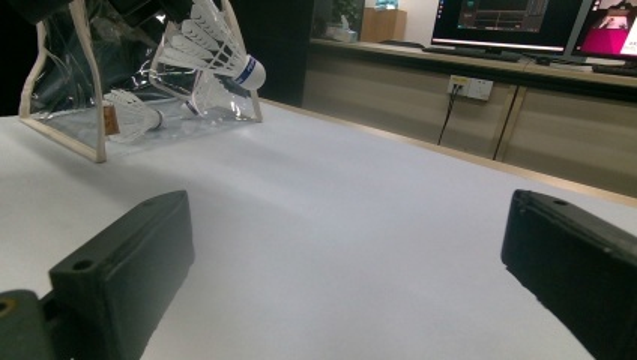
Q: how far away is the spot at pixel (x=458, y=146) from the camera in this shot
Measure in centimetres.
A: Maybe 132.1cm.
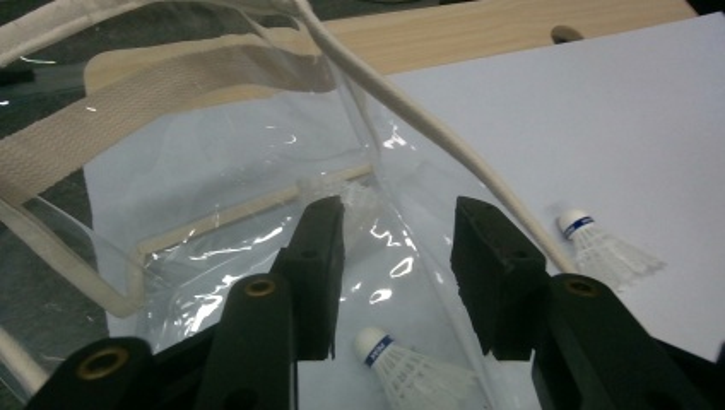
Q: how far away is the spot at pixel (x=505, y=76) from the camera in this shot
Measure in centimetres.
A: Maybe 40.3cm.
